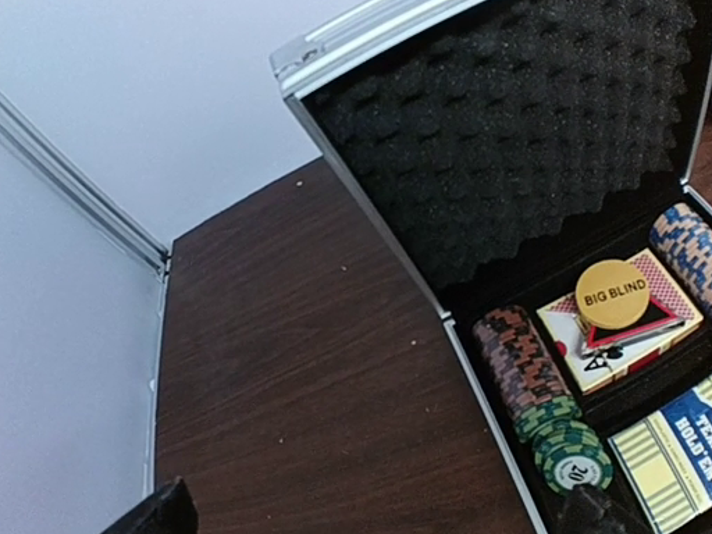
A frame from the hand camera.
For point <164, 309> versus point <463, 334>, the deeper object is point <164, 309>.
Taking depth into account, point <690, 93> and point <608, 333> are 0.151 meters apart.
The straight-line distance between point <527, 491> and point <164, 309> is 0.449 meters.
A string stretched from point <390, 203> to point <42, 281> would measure 0.418 meters.
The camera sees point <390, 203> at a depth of 0.221 meters.
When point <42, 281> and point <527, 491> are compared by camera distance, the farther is point <42, 281>.
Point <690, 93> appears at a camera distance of 0.211 meters.
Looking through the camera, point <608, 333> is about 0.247 meters away.
